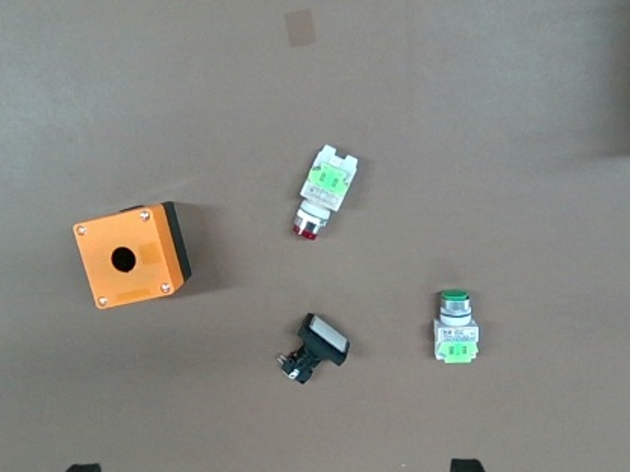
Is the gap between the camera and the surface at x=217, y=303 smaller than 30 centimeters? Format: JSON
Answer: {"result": false}
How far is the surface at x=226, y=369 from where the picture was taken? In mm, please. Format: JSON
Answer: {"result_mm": 578}
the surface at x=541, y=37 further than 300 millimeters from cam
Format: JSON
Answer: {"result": true}
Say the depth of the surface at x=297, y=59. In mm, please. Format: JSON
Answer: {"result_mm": 526}
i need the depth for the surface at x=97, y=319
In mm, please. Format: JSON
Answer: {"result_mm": 575}
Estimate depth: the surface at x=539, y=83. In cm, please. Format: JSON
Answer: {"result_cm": 52.0}
